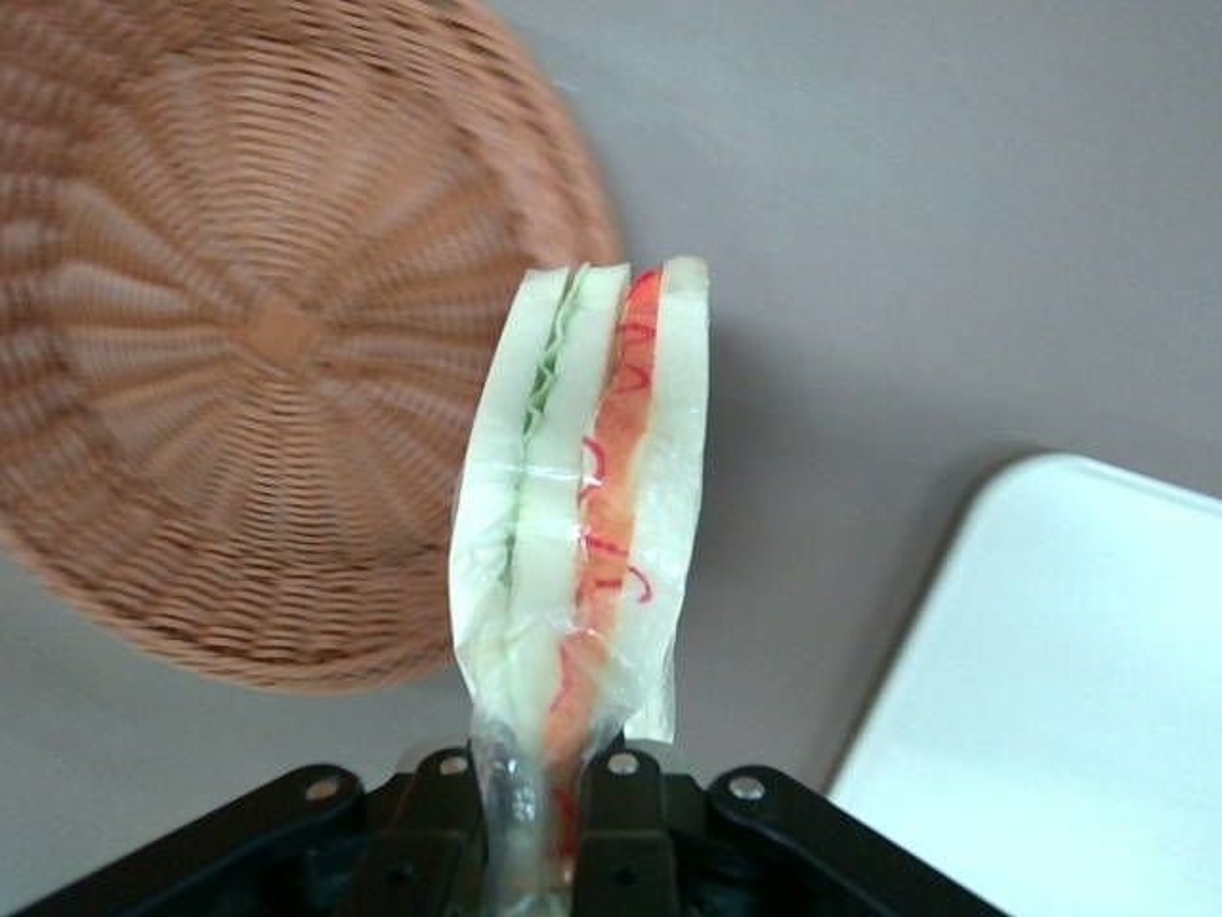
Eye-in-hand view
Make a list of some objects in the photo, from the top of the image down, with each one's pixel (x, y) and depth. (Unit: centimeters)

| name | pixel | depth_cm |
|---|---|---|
| brown wicker basket | [262, 262] | 30.2 |
| white plastic tray | [1045, 730] | 34.1 |

